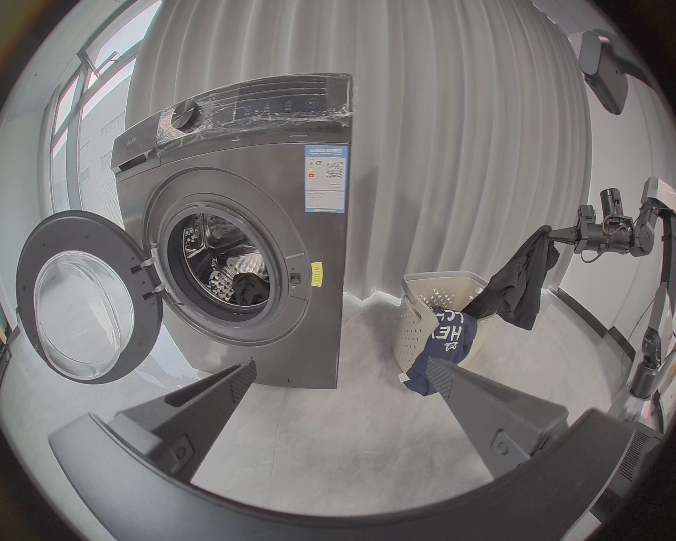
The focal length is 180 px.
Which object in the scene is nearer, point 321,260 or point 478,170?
point 321,260

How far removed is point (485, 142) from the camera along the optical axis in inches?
26.26

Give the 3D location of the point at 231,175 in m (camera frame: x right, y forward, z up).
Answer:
(-0.188, 0.272, 0.167)

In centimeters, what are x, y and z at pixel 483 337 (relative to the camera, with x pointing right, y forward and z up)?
(55.4, 55.4, -25.8)

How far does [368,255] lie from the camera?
0.928m

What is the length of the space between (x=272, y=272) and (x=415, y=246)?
31.09 inches

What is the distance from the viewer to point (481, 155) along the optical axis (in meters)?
0.709

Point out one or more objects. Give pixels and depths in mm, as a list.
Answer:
- drum (220, 263): 692 mm
- washing machine (239, 240): 627 mm

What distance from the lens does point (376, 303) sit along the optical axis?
3.529 feet

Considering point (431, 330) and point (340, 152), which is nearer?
point (340, 152)

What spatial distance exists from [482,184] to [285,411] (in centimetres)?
136.9

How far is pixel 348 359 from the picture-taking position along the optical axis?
0.719m

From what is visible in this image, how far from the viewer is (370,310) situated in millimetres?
1018

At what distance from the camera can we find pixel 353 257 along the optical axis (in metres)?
1.006

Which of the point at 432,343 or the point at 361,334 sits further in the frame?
the point at 361,334

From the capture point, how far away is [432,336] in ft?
1.428

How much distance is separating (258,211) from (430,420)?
79.1cm

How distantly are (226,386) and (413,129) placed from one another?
3.386ft
